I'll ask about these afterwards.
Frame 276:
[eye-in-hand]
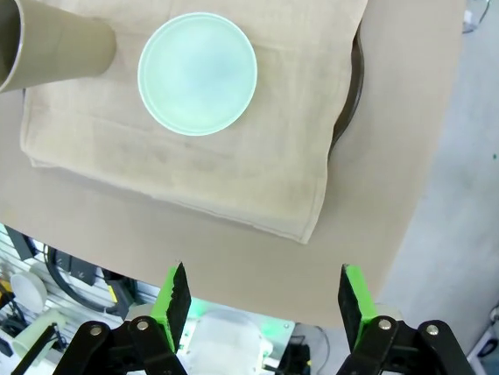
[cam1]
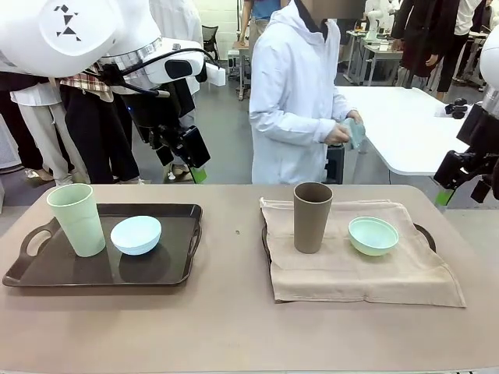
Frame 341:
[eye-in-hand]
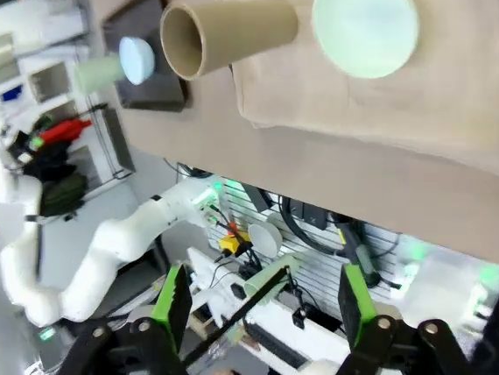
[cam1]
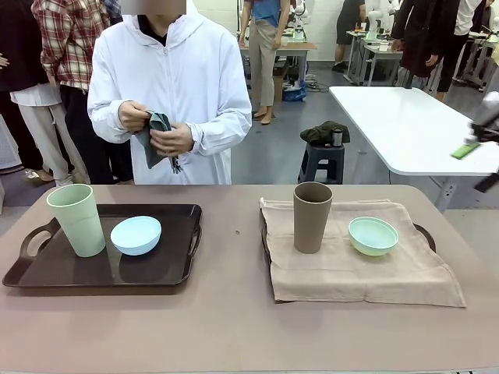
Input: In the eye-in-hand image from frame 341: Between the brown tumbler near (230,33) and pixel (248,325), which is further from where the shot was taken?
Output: pixel (248,325)
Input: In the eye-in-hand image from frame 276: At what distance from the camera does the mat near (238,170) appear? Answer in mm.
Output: approx. 344 mm
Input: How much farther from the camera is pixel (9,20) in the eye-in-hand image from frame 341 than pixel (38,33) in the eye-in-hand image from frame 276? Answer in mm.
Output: 2280 mm
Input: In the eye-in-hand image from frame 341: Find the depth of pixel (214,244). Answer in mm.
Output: approx. 1284 mm
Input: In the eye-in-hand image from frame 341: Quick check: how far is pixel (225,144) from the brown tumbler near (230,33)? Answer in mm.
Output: approx. 356 mm
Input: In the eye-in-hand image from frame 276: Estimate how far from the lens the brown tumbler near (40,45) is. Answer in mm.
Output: approx. 192 mm
